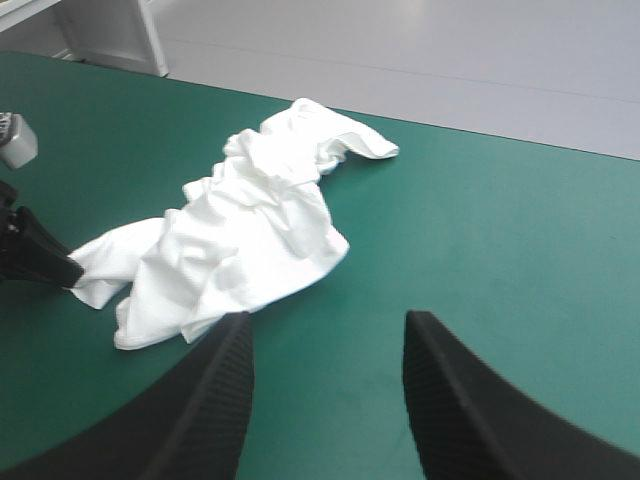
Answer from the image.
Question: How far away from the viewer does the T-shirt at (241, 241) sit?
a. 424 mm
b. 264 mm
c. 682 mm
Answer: a.

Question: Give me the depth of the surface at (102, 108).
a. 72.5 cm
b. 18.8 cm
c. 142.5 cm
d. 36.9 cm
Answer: a.

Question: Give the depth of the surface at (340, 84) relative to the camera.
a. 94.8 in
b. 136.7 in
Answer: a.

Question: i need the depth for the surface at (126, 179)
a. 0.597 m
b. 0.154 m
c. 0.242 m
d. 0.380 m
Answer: a.

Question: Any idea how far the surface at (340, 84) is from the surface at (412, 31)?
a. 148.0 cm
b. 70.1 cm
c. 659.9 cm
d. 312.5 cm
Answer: b.

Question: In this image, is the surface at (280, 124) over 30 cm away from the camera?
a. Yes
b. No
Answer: a.

